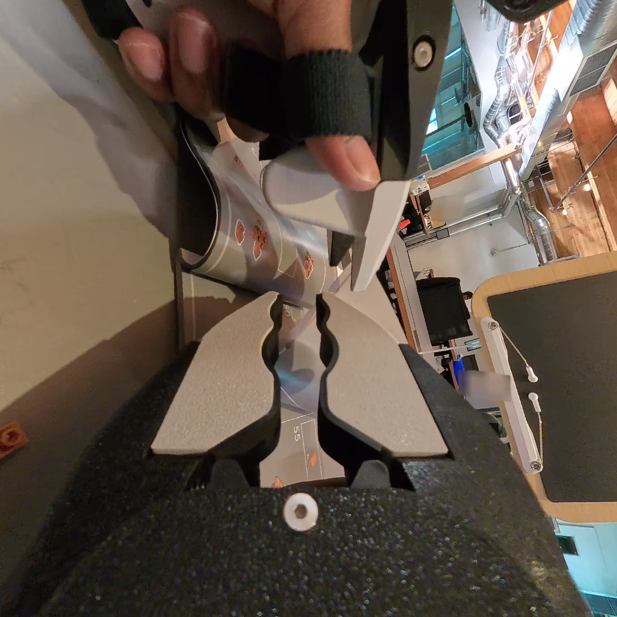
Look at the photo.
* **closest between the spot at pixel [400, 384] and the curled booklet at pixel [254, 248]:** the spot at pixel [400, 384]
* **closest between the spot at pixel [165, 481] and the spot at pixel [200, 308]:** the spot at pixel [165, 481]
* **closest between the spot at pixel [604, 388] and the spot at pixel [61, 456]:** the spot at pixel [61, 456]
